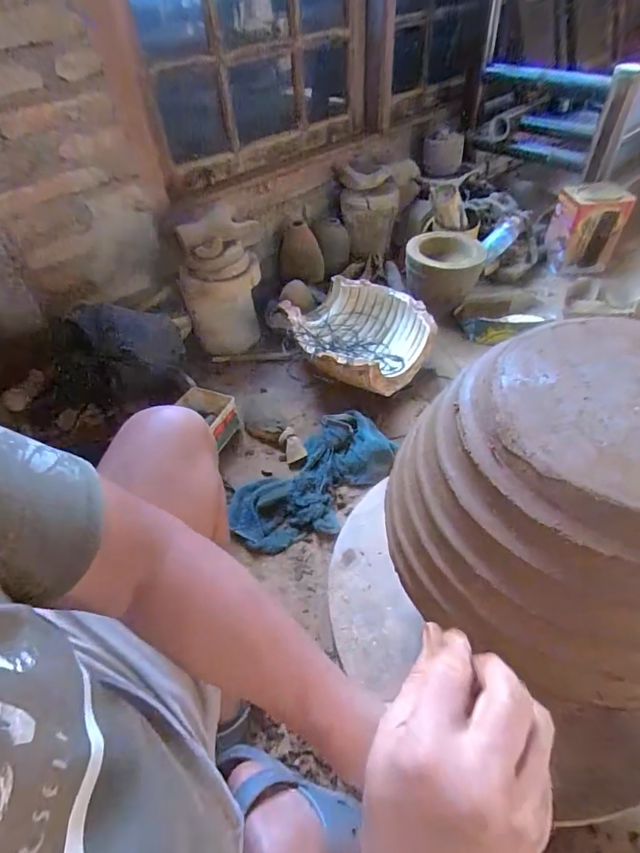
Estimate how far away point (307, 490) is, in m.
0.893
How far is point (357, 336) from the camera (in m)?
1.083
